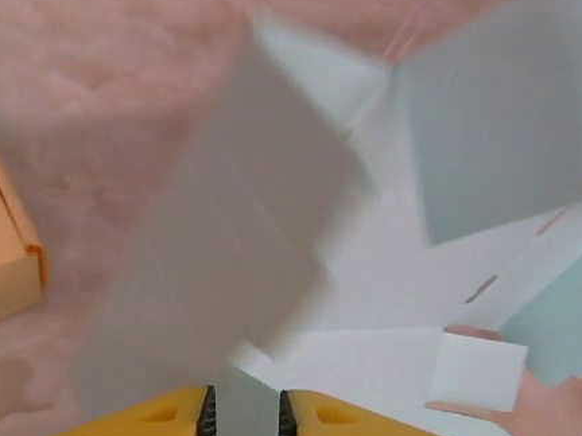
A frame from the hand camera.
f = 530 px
Depth estimate for the spot at [465, 93], please. Use centimeters. Answer: 11cm
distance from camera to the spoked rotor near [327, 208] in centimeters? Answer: The camera can't see the spoked rotor from here.
